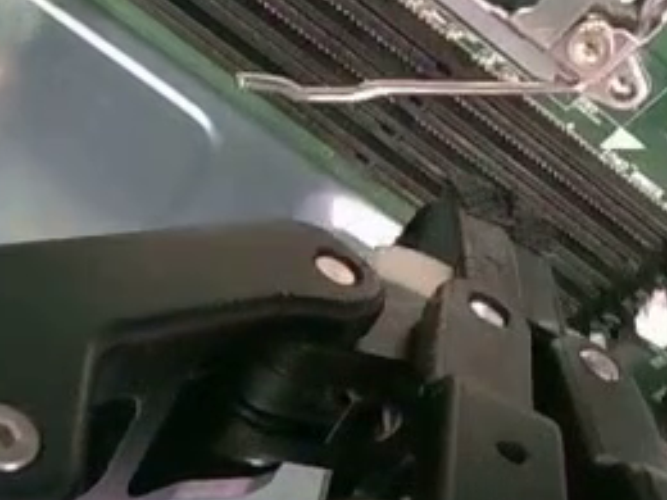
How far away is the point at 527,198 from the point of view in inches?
8.72

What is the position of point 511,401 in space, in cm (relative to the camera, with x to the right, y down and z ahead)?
(1.7, 1.5, 9.7)

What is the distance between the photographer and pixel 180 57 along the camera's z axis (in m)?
0.226

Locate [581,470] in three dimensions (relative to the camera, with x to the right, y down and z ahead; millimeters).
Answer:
(25, 23, 102)

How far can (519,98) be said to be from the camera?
0.207m

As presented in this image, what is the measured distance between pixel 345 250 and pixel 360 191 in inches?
4.73

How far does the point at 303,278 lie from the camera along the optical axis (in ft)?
0.350

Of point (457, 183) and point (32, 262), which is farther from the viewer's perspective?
point (457, 183)

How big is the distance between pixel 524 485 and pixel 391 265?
4.7 centimetres

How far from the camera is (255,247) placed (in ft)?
0.353

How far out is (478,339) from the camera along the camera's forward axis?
112 mm

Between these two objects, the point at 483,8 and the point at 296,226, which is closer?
the point at 296,226

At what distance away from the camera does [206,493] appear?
108mm

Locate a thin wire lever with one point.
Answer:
(416, 88)

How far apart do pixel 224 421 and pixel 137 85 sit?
5.16 inches

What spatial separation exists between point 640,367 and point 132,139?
0.132 meters

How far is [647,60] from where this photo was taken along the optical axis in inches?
7.65

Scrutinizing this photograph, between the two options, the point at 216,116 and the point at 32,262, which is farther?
the point at 216,116
